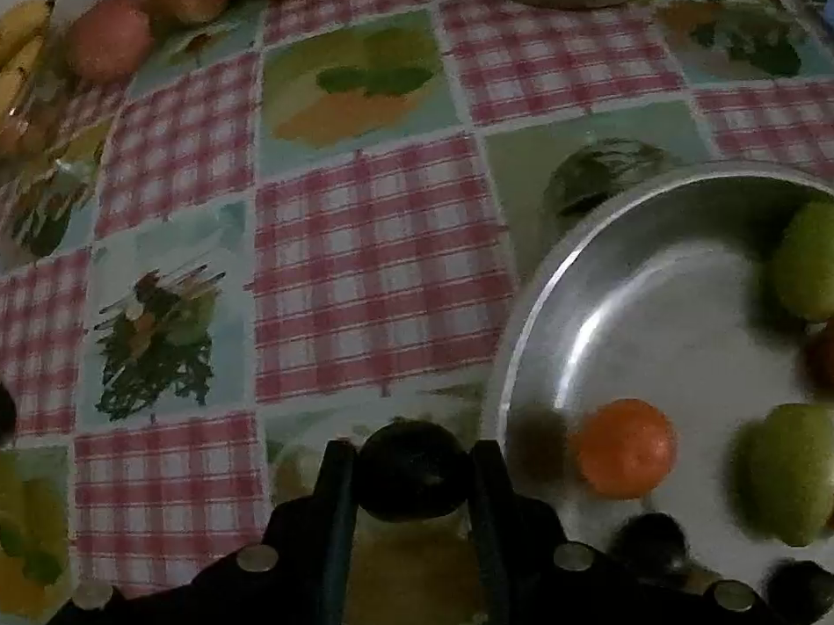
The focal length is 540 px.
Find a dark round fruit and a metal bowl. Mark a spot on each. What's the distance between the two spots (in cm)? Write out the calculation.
Dark round fruit: at (413, 469), depth ≈ 11.2 cm
Metal bowl: at (584, 277), depth ≈ 20.4 cm
Difference across the image ≈ 8.4 cm
Depth difference = 20.4 - 11.2 = 9.2 cm
Straight-line distance = √(difference across the image² + depth difference²) = √(8.4² + 9.2²) = 12.5 cm
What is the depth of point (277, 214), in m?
0.277
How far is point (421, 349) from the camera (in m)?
0.233
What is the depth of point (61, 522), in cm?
24.4
